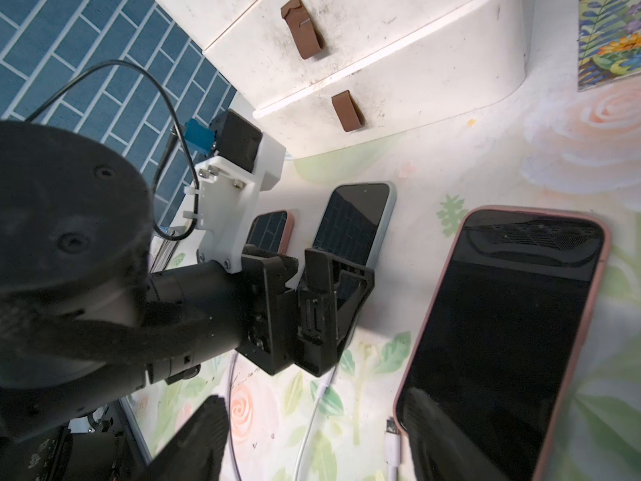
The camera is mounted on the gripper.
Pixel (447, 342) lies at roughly 17.4 cm from the camera.
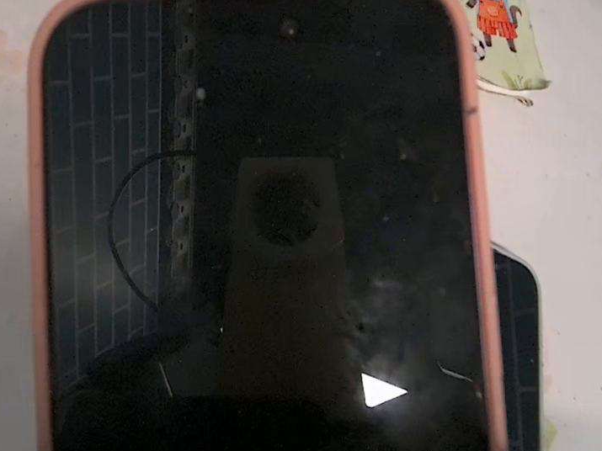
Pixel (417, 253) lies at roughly 8.6 cm from the camera.
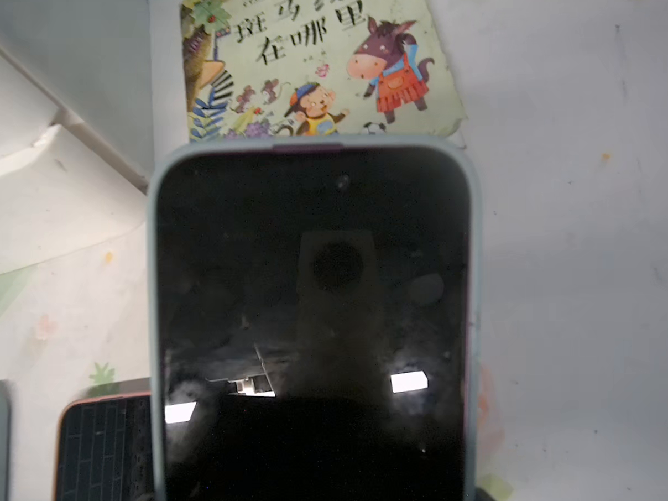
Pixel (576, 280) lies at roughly 19.8 cm from the camera.
